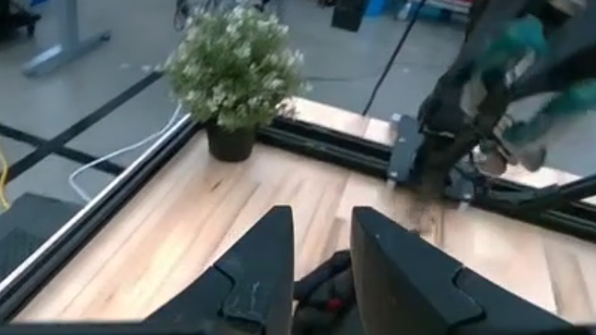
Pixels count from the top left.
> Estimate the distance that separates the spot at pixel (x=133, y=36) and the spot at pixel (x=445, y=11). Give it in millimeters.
2725
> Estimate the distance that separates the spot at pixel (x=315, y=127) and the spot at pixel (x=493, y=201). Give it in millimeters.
287
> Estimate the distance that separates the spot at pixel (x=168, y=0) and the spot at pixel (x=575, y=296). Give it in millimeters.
3776
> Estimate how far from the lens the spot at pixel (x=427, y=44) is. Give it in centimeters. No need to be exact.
390
